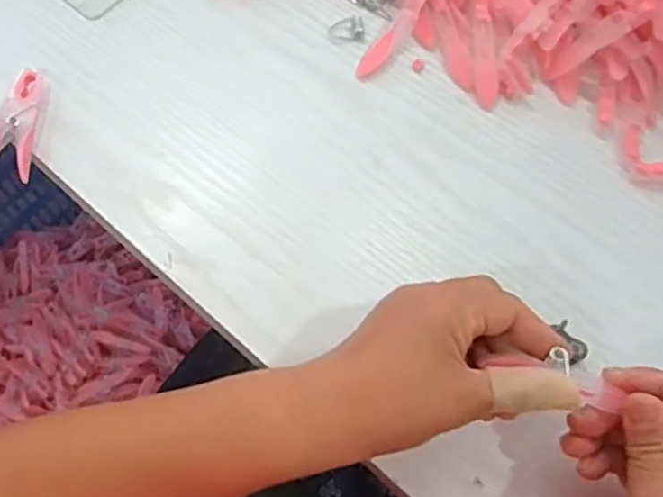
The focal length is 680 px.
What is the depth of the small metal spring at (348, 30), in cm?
45.0
